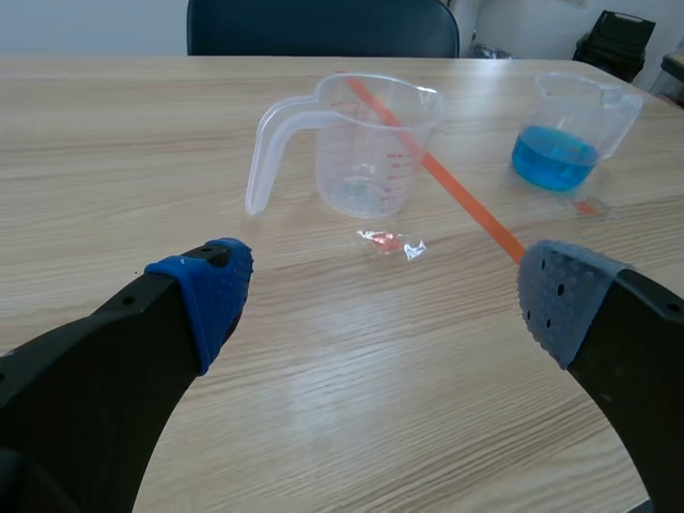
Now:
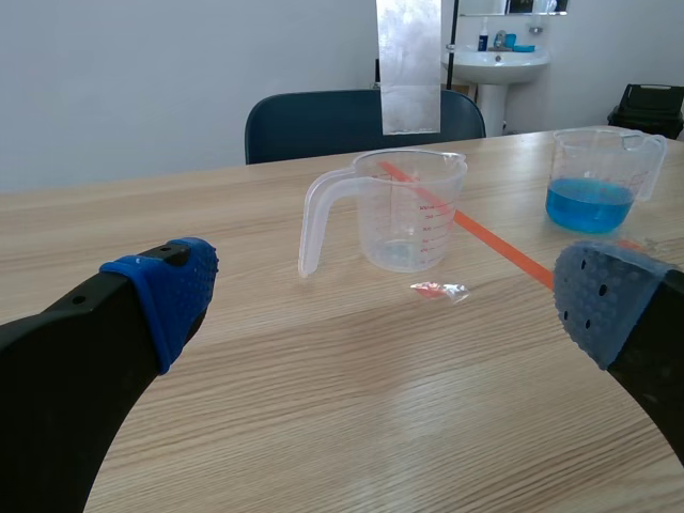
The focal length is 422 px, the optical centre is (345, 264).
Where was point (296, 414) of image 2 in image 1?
[237, 380]
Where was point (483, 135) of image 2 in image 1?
[456, 55]
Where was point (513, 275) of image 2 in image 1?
[472, 231]
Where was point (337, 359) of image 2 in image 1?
[283, 318]
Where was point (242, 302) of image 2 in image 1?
[178, 240]
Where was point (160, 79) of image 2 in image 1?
out of view
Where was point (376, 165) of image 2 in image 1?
[342, 91]
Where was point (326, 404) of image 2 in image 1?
[269, 370]
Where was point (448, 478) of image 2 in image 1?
[389, 457]
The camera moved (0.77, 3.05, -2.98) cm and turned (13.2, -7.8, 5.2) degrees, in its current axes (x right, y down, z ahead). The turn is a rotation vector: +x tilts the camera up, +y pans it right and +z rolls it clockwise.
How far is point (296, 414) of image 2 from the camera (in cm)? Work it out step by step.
In image 1: (237, 380)
Lens distortion: small
Without the rotation = (237, 380) rotated by (-13.2, 7.8, -5.2) degrees = (305, 497)
Parallax in y = 497 − 414 = 83 px
Pixels from centre = 497 − 264 = 233 px
Depth = (focal length × move down − pixels from centre × move ahead) ÷ parallax = (422 × 3.05 − 233 × (-2.98)) ÷ 83 = (1287.1 − (-694.34)) ÷ 83 = 1981.44 ÷ 83 = 23.9 cm
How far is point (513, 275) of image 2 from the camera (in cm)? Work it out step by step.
In image 1: (472, 231)
Lens distortion: small
Without the rotation = (472, 231) rotated by (-13.2, 7.8, -5.2) degrees = (540, 315)
Parallax in y = 315 − 275 = 40 px
Pixels from centre = 315 − 264 = 51 px
Depth = (focal length × move down − pixels from centre × move ahead) ÷ parallax = (422 × 3.05 − 51 × (-2.98)) ÷ 40 = (1287.1 − (-151.98)) ÷ 40 = 1439.08 ÷ 40 = 36.0 cm
